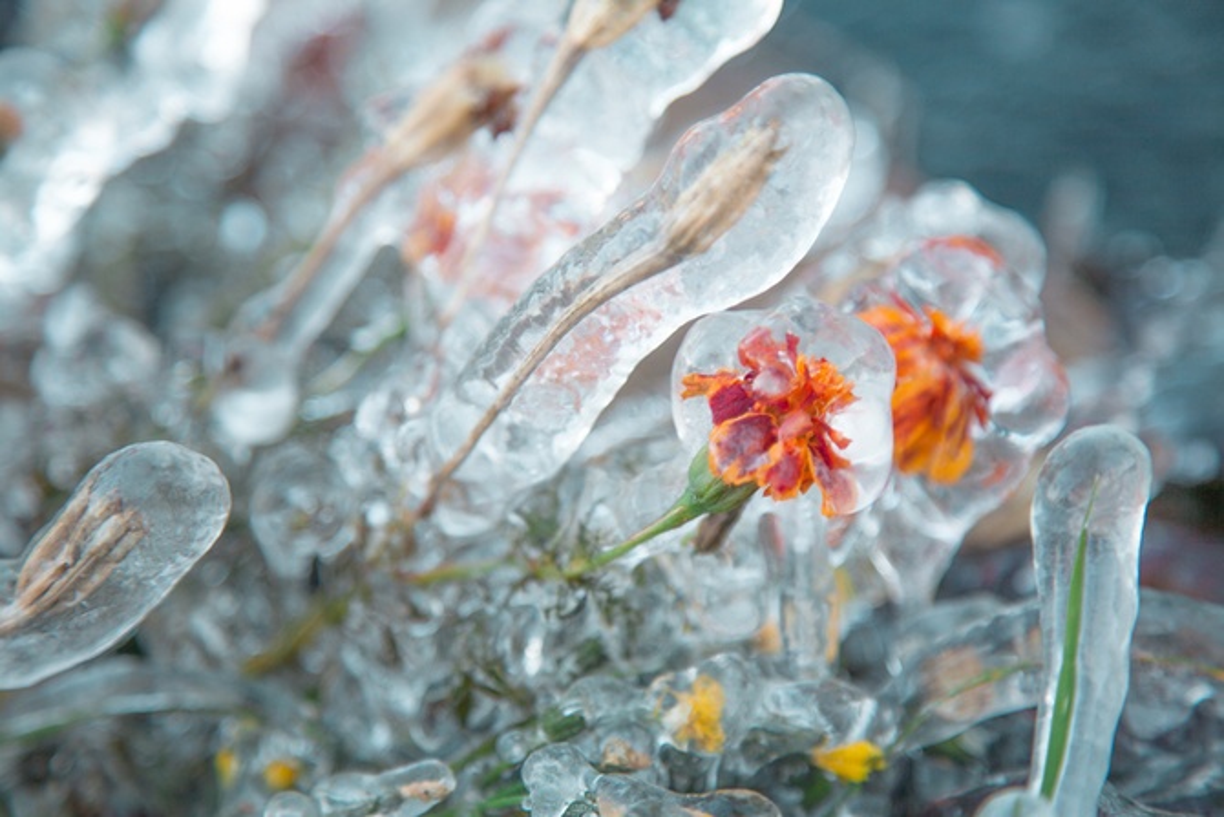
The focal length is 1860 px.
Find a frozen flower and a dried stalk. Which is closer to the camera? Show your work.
Frozen flower: pixel (952, 401), depth ≈ 38.1 cm
Dried stalk: pixel (645, 264), depth ≈ 33.8 cm
Compare the depths: 33.8 < 38.1
Closer: dried stalk
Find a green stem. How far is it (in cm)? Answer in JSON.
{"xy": [1067, 666], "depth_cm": 34.3}
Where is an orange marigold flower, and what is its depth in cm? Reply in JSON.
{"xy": [779, 421], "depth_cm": 33.6}
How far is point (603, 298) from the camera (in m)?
0.34
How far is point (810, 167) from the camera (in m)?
0.33
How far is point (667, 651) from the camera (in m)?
0.40
